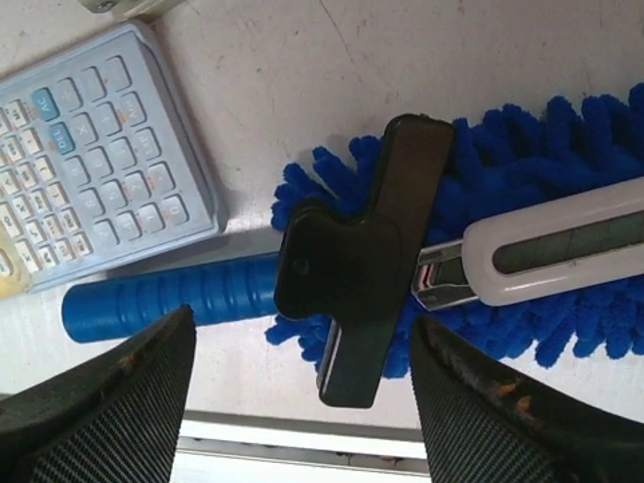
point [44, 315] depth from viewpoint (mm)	240
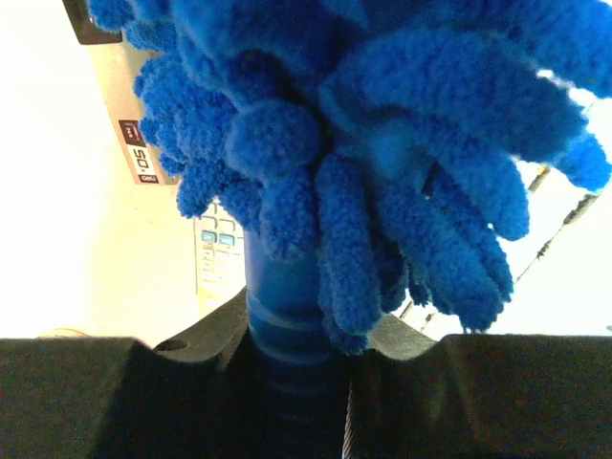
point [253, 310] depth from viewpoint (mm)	82
